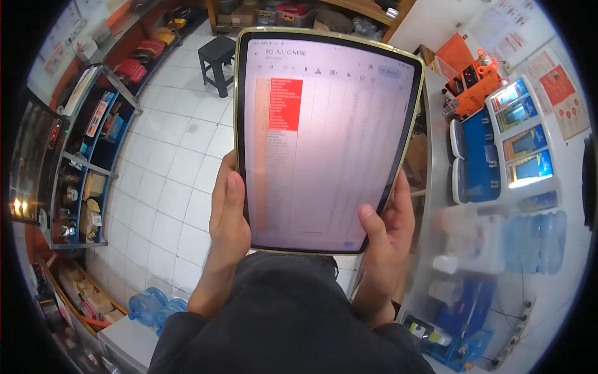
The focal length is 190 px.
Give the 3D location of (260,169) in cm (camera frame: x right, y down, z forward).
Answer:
(-4.3, -1.3, 18.4)

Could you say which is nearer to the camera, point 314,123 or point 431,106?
point 314,123

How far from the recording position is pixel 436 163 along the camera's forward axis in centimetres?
87.4

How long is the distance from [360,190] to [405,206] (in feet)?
0.179

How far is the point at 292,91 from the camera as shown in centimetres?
14.7

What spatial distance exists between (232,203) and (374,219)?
5.57 inches

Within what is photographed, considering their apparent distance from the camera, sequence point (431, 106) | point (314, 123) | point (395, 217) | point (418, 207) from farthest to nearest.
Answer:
1. point (418, 207)
2. point (431, 106)
3. point (395, 217)
4. point (314, 123)

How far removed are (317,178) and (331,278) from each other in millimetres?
275

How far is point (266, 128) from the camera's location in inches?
6.43

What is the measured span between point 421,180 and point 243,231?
158.2cm

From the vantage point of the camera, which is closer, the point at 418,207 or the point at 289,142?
the point at 289,142

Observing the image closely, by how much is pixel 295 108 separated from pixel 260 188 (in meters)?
0.089

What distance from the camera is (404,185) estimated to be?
189 millimetres

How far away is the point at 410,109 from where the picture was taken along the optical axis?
151 millimetres

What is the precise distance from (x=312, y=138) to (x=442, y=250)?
969 mm

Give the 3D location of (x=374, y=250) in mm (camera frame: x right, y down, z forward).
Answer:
(72, 71, 180)

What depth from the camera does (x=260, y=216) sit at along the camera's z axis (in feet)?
0.704

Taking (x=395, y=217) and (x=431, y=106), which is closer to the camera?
(x=395, y=217)

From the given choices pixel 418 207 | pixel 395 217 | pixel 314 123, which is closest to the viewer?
pixel 314 123

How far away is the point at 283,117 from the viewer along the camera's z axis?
0.521ft

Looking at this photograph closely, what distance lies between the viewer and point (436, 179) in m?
0.844

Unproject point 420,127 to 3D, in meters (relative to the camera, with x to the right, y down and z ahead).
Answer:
(1.135, -0.534, 1.572)

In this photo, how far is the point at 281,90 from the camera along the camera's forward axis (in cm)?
14.7
